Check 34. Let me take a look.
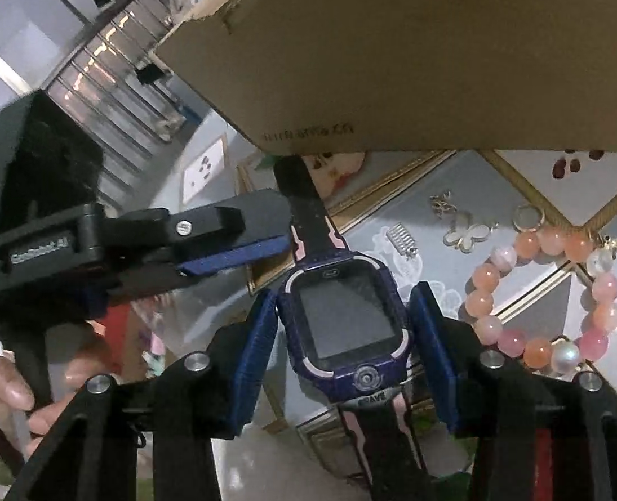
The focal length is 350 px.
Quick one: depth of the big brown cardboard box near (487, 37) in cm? 7.7
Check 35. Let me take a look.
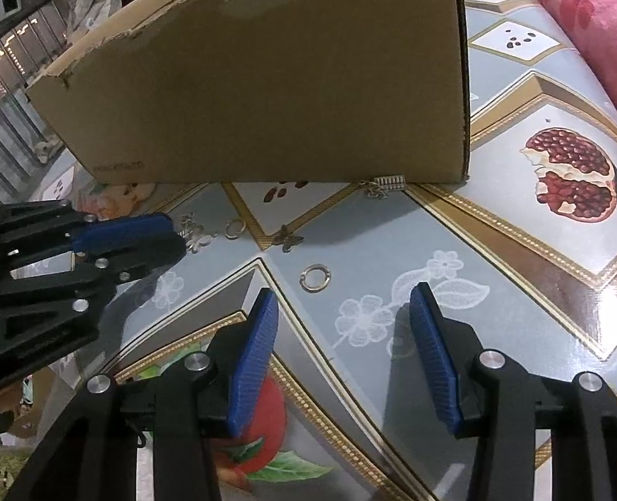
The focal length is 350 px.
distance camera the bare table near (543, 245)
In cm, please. 11.8
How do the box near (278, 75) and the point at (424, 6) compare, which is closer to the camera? point at (424, 6)
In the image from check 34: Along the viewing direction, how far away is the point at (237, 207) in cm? 12.4
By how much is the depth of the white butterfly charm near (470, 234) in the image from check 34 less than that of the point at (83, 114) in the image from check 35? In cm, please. 6.6
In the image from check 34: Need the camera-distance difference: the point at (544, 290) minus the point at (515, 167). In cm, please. -2.4
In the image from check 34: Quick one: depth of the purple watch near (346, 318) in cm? 11.7
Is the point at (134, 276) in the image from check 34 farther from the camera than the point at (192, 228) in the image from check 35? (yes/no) No
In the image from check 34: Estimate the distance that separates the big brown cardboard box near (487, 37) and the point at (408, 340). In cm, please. 9.8
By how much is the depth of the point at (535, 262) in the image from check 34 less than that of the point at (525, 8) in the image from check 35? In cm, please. 12.3
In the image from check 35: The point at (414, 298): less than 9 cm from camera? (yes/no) No
